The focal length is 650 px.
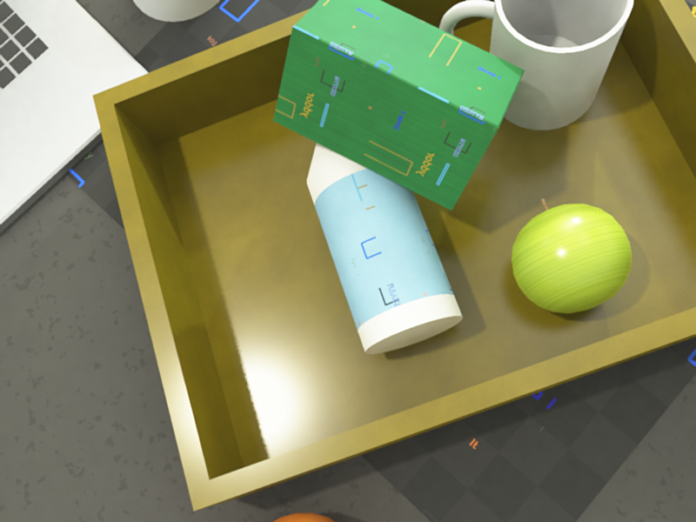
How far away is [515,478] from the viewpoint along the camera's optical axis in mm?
437

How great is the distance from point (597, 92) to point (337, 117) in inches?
8.53

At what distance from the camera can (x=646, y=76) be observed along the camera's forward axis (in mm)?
482

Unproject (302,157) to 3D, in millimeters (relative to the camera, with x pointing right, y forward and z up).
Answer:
(-36, 519, 83)

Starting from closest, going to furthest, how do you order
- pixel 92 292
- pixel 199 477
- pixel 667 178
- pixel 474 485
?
pixel 199 477, pixel 474 485, pixel 667 178, pixel 92 292

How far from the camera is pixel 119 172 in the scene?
1.503 feet

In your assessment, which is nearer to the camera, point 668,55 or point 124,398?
point 668,55

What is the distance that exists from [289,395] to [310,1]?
1.086ft

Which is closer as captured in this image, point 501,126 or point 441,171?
point 441,171

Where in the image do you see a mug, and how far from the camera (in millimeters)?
(550,70), 415 millimeters

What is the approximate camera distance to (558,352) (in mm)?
450

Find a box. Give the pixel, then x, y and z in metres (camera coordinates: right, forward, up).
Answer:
(394,94), at (0.027, 0.379, 0.097)

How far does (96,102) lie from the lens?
47.6 centimetres

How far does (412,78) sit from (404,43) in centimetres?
3.2

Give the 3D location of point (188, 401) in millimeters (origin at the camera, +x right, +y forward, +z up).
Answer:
(-100, 408, -88)

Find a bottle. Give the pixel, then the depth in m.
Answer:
(381, 254), 0.417 m

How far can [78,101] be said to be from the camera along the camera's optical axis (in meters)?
0.555

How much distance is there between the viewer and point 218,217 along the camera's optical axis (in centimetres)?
51.7

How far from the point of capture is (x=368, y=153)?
41.8 centimetres

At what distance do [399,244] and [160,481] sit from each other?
0.246 meters
